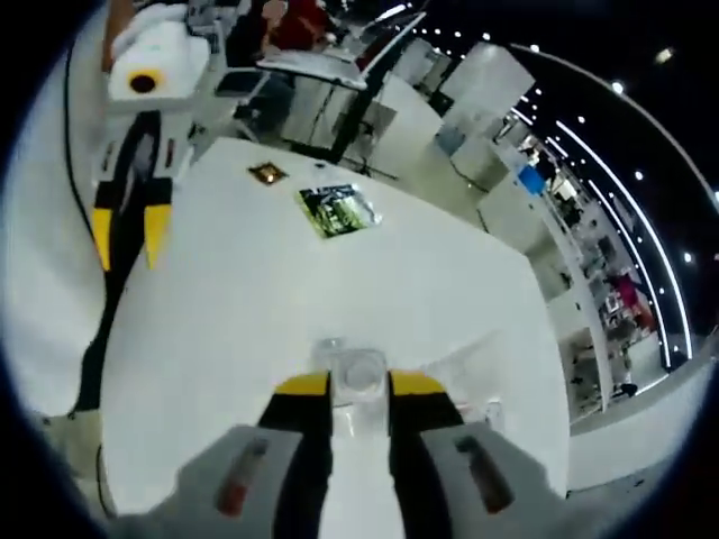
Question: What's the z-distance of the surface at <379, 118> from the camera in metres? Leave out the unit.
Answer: 1.760

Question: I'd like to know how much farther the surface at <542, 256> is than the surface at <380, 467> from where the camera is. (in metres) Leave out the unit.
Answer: 2.187

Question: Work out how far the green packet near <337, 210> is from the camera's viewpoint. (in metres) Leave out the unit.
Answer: 0.429

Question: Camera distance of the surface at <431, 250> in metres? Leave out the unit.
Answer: 0.504

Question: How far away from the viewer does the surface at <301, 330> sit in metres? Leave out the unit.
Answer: 0.283

